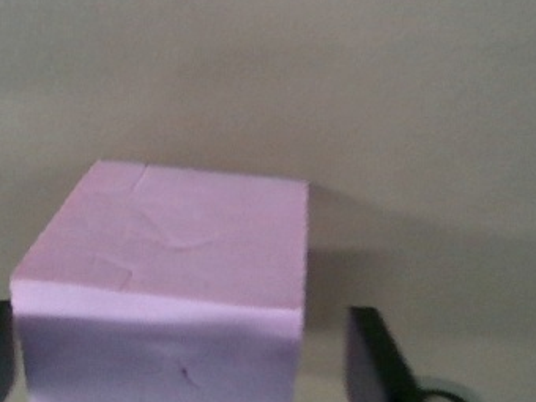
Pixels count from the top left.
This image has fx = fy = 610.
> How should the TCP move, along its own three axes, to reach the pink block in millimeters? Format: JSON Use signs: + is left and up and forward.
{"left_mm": 2, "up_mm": 28, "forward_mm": -34}
